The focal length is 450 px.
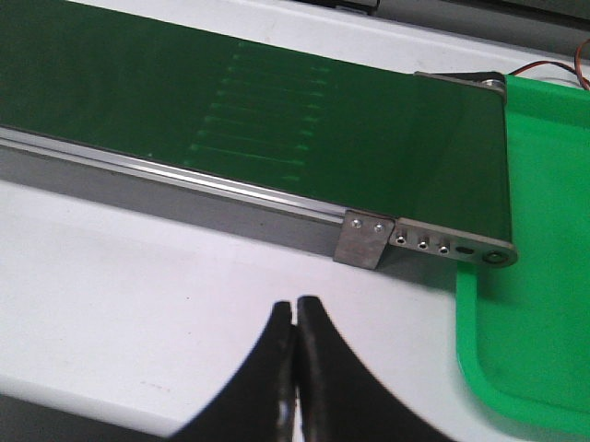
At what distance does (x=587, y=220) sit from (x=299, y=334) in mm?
399

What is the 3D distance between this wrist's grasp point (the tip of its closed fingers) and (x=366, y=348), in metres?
0.222

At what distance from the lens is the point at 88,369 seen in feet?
0.985

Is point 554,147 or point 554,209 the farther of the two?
point 554,147

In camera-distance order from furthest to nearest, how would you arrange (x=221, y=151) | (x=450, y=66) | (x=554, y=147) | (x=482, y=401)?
(x=450, y=66), (x=554, y=147), (x=221, y=151), (x=482, y=401)

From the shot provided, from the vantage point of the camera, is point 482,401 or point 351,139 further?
point 351,139

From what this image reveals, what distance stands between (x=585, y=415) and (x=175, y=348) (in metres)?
0.261

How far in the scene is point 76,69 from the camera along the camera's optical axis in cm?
35.5

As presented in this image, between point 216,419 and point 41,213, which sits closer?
point 216,419

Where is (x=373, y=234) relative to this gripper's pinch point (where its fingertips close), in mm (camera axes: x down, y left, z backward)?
(-15, -54, -198)

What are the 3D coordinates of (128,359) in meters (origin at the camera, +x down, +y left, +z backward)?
(0.100, 0.109, -0.306)

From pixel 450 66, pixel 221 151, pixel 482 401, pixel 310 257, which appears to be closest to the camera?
pixel 482 401

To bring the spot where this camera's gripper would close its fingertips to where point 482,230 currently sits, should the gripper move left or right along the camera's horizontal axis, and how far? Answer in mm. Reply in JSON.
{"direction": "right", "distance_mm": 122}

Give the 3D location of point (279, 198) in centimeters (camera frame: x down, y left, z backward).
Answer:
(-0.8, 0.8, -31.0)

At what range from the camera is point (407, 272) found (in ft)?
1.178

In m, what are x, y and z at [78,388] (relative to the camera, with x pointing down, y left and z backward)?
(0.114, 0.137, -0.294)

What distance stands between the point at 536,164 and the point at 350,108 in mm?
204

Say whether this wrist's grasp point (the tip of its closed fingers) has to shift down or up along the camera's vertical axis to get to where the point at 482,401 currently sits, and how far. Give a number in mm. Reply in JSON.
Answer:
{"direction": "down", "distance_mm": 85}

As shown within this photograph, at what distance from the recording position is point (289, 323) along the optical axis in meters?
0.098

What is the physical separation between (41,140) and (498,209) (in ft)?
1.047

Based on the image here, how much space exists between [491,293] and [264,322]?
0.575ft

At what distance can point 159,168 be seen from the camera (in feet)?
1.029

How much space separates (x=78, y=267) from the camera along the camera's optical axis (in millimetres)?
340

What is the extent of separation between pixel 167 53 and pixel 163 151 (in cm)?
10.4

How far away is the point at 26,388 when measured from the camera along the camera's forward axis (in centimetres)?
29.2

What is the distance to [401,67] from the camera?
50.4 cm

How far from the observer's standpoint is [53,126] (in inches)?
12.67
